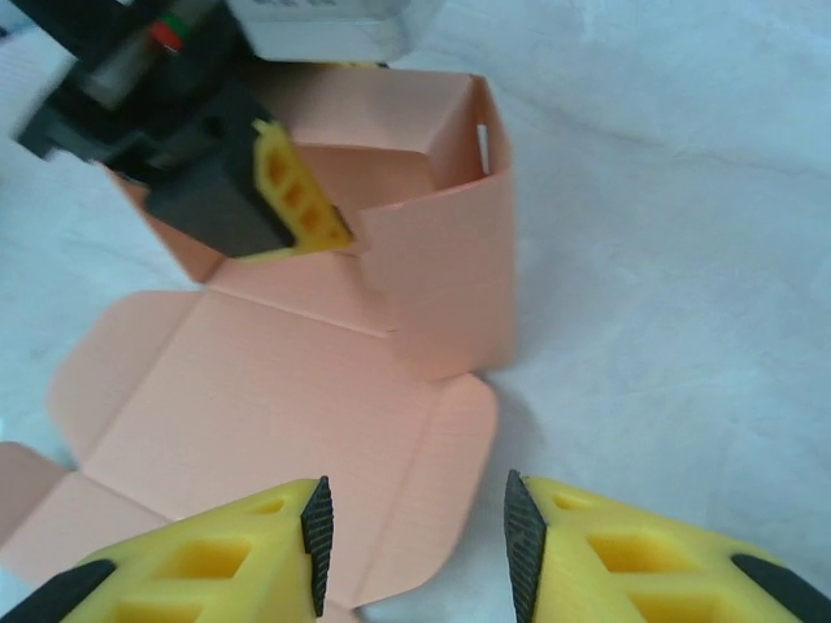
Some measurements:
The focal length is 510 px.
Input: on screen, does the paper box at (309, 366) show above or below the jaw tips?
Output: above
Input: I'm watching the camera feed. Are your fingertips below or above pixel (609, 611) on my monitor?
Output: above
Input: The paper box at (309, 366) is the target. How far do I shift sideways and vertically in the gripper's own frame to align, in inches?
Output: 1.9 left, 2.0 down
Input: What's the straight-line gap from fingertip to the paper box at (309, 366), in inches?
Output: 5.7
